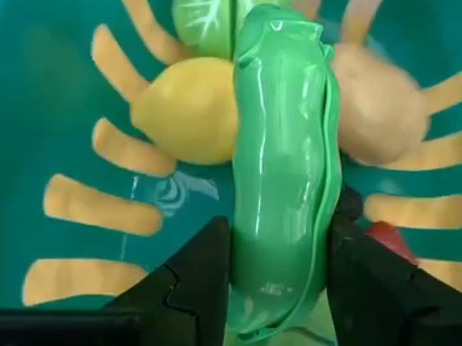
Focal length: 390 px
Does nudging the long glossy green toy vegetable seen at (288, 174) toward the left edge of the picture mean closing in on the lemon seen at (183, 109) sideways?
Yes.
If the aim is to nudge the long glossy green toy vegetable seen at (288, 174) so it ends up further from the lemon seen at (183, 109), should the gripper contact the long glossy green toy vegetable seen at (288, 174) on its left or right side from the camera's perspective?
Left.
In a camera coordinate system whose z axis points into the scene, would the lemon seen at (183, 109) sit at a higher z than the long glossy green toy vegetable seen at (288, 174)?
Yes.
